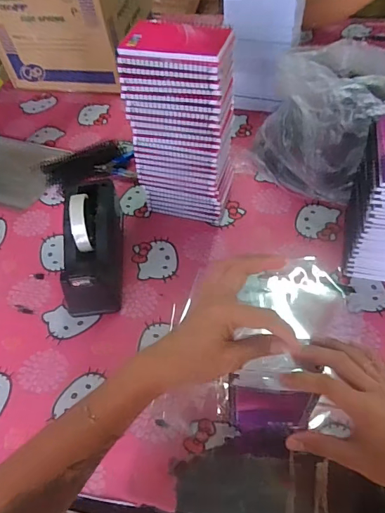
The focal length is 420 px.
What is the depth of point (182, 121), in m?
0.59
